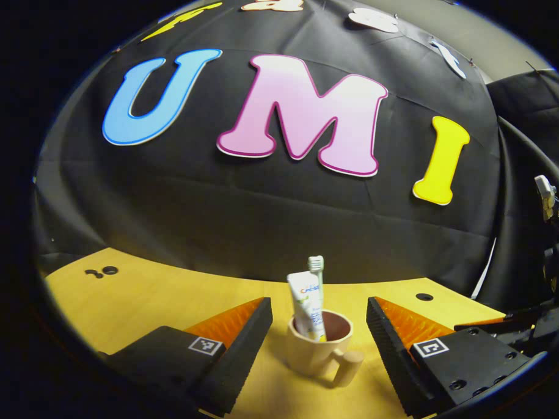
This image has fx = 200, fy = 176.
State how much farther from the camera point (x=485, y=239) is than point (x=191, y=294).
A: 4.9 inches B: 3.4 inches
A
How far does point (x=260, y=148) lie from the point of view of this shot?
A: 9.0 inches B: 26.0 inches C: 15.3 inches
C
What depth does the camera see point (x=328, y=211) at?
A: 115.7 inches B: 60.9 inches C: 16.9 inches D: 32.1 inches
C
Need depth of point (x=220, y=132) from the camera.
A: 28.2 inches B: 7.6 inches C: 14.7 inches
C
